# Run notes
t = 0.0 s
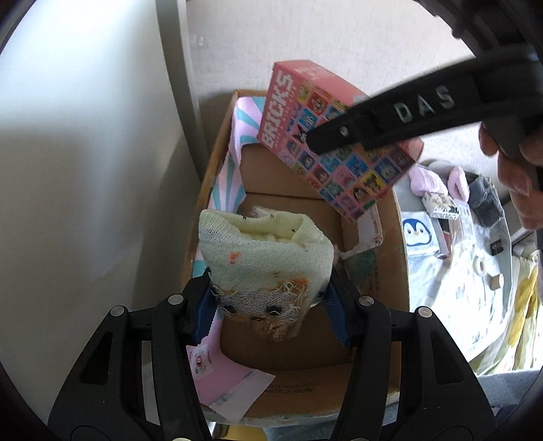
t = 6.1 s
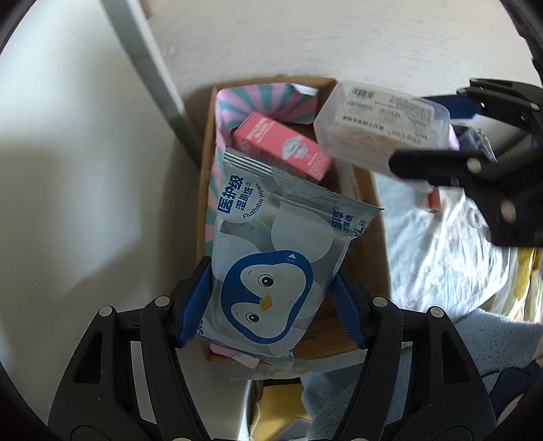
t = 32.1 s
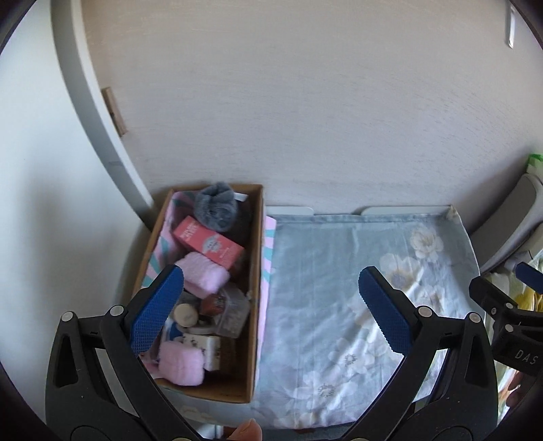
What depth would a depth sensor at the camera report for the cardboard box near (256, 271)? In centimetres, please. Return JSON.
{"value_cm": 27.3}

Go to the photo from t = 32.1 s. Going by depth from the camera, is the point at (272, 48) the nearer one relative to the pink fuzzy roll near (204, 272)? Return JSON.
{"value": true}

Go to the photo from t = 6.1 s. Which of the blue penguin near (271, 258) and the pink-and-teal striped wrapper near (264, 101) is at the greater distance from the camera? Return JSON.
{"value": "pink-and-teal striped wrapper"}

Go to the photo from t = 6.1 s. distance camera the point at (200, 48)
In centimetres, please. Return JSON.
{"value_cm": 17.2}

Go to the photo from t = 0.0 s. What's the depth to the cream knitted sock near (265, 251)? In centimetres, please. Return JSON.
{"value_cm": 8.3}

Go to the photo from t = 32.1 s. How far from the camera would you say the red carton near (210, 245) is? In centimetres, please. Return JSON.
{"value_cm": 30.8}

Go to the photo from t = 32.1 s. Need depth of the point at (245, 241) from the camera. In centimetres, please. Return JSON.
{"value_cm": 35.1}

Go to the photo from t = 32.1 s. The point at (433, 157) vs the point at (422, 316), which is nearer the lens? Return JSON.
{"value": "point at (422, 316)"}

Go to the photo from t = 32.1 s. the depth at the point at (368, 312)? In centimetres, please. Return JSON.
{"value_cm": 31.4}

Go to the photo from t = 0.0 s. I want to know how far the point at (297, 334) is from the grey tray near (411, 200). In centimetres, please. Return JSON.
{"value_cm": 26.4}

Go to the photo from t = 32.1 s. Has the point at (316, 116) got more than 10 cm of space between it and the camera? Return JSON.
{"value": true}

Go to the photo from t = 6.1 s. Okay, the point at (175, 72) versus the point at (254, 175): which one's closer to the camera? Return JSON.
{"value": "point at (254, 175)"}

